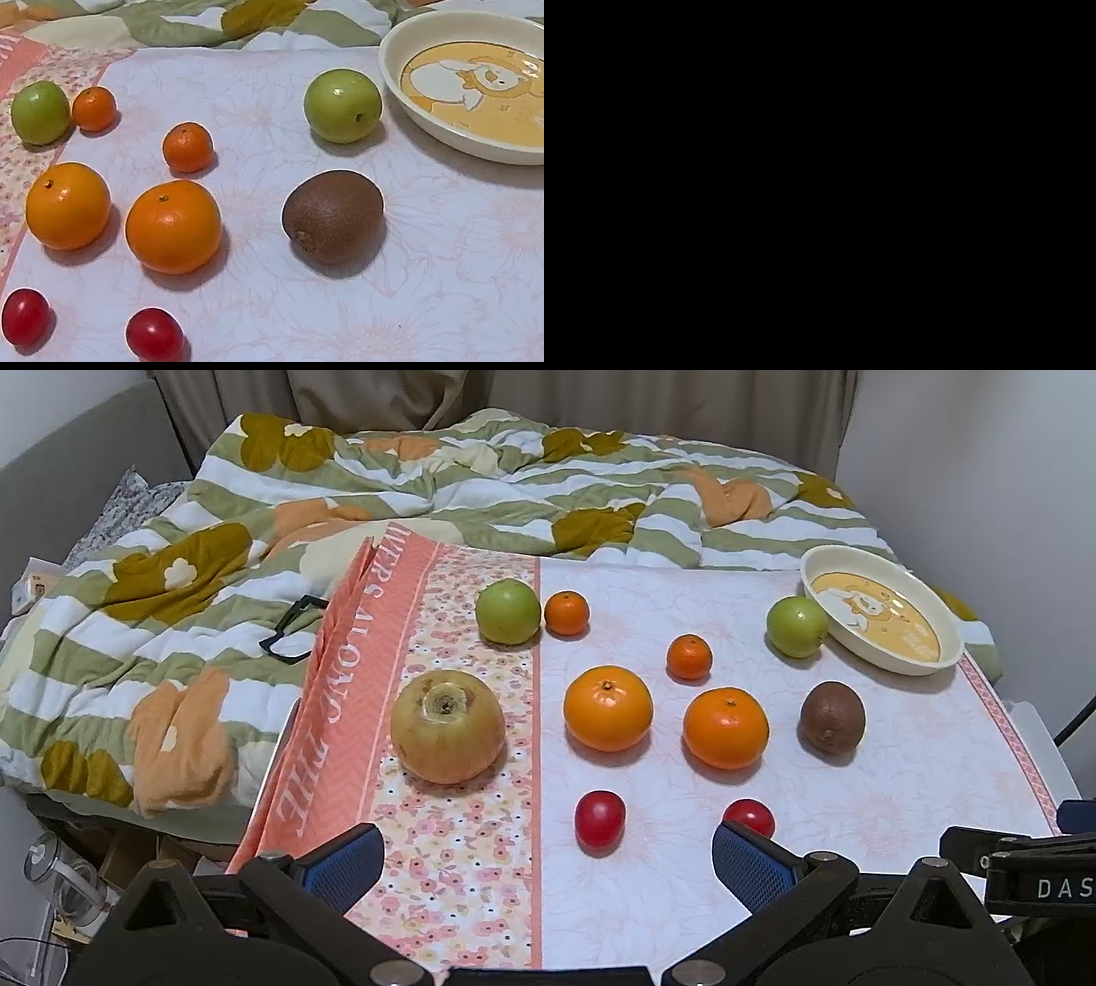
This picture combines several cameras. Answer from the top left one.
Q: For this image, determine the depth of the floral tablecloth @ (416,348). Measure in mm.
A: approx. 289 millimetres
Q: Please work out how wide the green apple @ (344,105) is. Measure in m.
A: approx. 0.054 metres
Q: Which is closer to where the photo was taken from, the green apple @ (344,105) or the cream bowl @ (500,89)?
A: the green apple
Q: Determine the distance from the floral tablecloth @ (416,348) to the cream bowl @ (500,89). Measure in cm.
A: approx. 25.1 centimetres
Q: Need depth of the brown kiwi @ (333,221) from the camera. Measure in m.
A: approx. 0.298 metres
